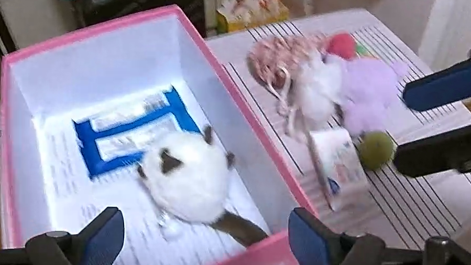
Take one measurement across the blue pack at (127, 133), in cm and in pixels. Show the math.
Actual size ≈ 12.7 cm
Edges: (80, 151), (187, 112)
Size in pixels = √((187 − 80)² + (151 − 112)²) = 114 px
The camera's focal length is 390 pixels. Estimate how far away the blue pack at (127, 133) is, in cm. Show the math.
Distance from the camera = focal length × actual size / size in pixels = 390 × 12.7 / 114 = 43.4 cm
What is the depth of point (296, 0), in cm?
136.4
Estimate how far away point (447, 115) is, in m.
0.45
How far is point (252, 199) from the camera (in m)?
0.38
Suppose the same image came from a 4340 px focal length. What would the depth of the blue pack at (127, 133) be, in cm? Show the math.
Distance from the camera = focal length × actual size / size in pixels = 4340 × 12.7 / 114 = 483.5 cm
